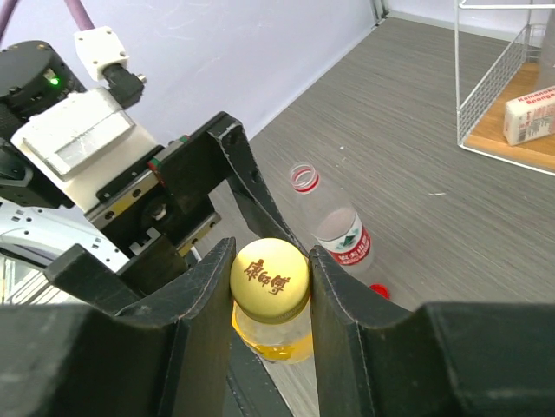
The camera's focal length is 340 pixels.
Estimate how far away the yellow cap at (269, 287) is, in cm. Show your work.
Physical size ≈ 3.1 cm
Edges: (269, 238), (269, 323)
Size in the image = 323 − 238 = 85 px
Depth = focal length × physical size / size in the image = 340 × 3.1 / 85 = 12.4 cm
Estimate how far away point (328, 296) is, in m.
0.087
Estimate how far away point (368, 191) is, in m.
0.584
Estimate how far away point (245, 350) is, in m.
0.528
